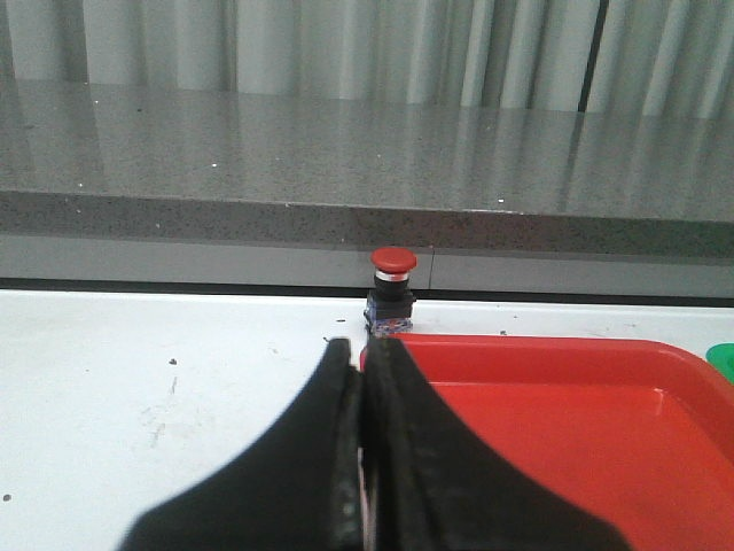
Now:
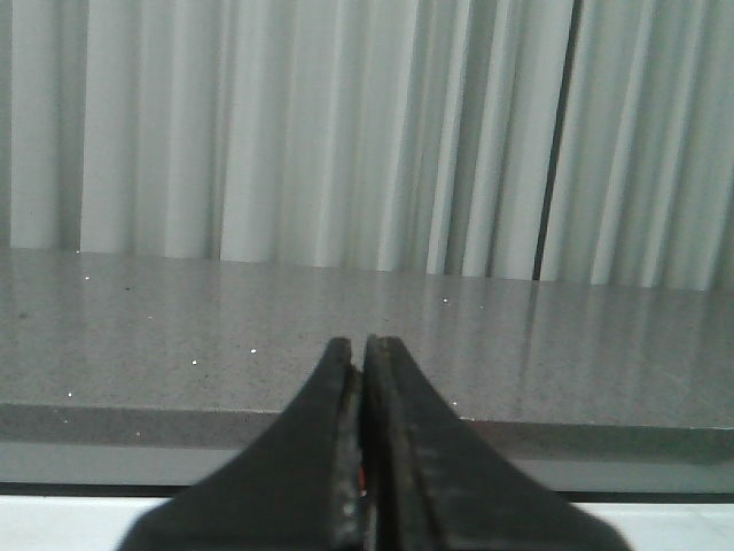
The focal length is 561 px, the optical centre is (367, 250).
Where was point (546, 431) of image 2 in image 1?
[601, 226]
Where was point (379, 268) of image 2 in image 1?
[409, 100]
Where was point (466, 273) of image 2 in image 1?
[505, 105]
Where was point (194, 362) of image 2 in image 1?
[214, 165]
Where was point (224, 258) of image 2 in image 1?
[241, 91]
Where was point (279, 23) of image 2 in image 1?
out of view
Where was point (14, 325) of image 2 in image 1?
[20, 133]
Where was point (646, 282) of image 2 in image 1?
[703, 114]
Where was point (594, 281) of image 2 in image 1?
[646, 113]
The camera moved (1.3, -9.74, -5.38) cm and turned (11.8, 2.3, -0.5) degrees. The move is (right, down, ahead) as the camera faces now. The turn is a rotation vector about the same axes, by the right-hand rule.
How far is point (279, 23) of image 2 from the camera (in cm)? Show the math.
Match in image 1: out of view, so can't triangulate
Estimated depth: about 109.6 cm
